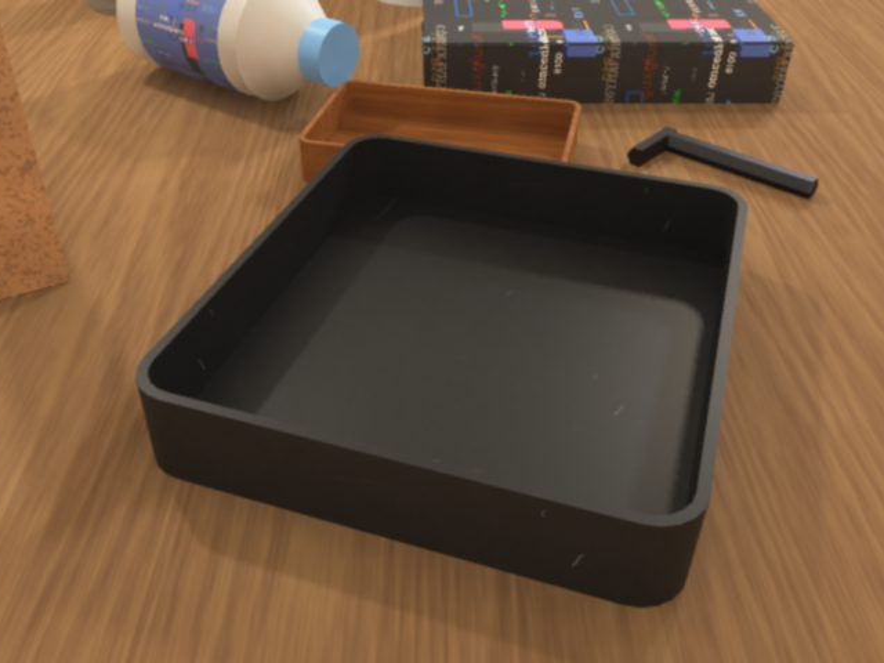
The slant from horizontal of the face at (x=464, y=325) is 0 degrees.
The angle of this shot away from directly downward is 53 degrees.
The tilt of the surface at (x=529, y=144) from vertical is 90 degrees.
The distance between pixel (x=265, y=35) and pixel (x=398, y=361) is 21.0 cm.
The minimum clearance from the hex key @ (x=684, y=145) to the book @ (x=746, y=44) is 4.4 cm.
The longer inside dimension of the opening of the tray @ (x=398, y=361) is 16.3 cm.
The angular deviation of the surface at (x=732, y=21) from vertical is 90 degrees.
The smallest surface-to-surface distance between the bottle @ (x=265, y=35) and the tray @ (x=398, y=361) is 7.8 cm.
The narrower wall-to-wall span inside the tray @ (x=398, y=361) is 14.6 cm.
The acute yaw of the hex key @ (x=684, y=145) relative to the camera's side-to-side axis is 41 degrees.
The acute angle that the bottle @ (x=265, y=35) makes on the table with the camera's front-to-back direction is 56 degrees.
